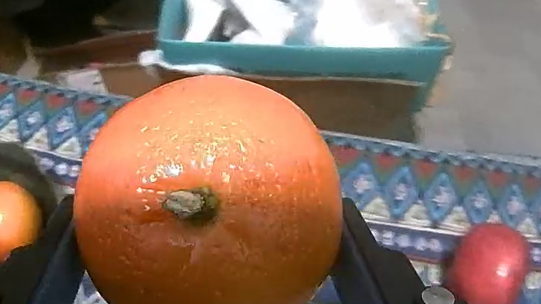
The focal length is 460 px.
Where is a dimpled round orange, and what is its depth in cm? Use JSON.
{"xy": [207, 205], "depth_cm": 8.1}
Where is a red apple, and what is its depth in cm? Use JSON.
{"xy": [490, 266], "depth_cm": 25.5}
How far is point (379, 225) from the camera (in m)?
0.341
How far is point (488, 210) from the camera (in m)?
0.329
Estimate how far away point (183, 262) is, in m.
0.080
